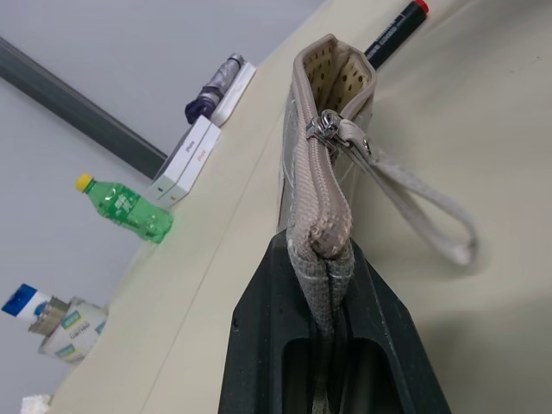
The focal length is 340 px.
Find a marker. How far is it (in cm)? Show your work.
Position in the image: (412, 16)
Edges: (389, 25), (405, 40)
Apparent size = √((405 − 389)² + (40 − 25)²) = 22 px
Real size ≈ 1.8 cm
Depth = focal length × real size ÷ apparent size = 340 × 1.8 ÷ 22 = 27.8 cm
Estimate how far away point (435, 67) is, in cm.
22.2
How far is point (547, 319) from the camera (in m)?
0.097
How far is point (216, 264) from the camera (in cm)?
31.4
